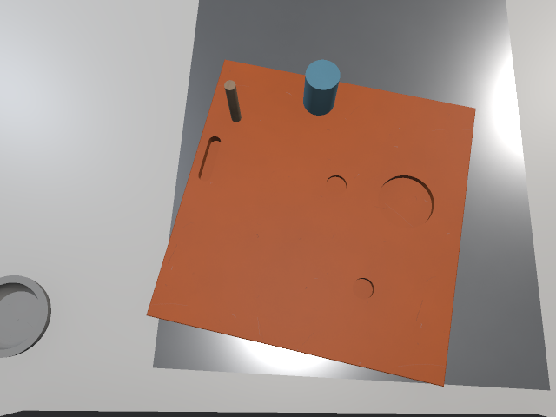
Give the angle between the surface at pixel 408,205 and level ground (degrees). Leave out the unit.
0
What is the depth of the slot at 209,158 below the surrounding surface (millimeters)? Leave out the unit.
8
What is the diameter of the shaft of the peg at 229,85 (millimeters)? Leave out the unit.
7
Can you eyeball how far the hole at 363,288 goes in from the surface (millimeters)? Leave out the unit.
5
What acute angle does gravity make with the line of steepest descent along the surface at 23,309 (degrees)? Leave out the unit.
90
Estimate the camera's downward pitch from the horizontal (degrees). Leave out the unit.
73
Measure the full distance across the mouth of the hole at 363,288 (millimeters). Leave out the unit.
14
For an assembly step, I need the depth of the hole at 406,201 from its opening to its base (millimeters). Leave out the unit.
5
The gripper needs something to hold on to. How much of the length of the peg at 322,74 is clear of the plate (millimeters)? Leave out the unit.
35
